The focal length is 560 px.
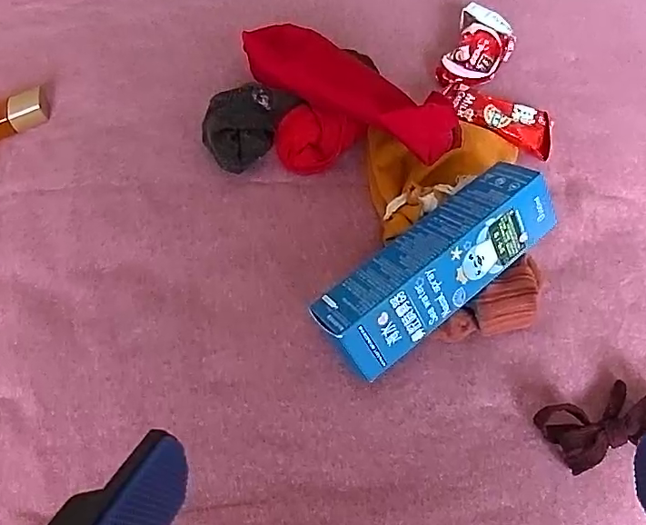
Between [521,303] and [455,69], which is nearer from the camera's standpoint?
[521,303]

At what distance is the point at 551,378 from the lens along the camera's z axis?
1.201 ft

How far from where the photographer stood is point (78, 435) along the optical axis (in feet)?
1.167

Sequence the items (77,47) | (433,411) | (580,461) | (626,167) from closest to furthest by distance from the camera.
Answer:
(580,461), (433,411), (626,167), (77,47)

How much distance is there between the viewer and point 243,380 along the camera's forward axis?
0.375 meters

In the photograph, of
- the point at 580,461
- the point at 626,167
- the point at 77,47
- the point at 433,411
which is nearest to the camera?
the point at 580,461

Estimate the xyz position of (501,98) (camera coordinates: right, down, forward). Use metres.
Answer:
(0.151, -0.144, 0.452)

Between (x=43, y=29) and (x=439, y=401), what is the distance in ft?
1.838

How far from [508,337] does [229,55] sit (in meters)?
0.360

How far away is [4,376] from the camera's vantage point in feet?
1.232

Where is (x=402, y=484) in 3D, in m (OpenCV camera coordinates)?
(0.048, 0.143, 0.338)

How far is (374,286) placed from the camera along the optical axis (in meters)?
0.341

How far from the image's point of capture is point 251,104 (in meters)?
0.434

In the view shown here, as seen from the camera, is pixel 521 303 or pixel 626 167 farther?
pixel 626 167

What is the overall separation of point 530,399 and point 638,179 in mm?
237

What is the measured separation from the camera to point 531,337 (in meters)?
0.381

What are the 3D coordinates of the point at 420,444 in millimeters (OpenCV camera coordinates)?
(62, 120, 350)

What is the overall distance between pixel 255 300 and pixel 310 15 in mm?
307

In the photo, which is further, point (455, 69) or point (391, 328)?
point (455, 69)

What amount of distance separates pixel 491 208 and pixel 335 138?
0.143 metres

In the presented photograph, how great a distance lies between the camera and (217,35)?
51.9 cm

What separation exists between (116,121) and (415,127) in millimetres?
277

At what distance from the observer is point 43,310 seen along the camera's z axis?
39.9 cm
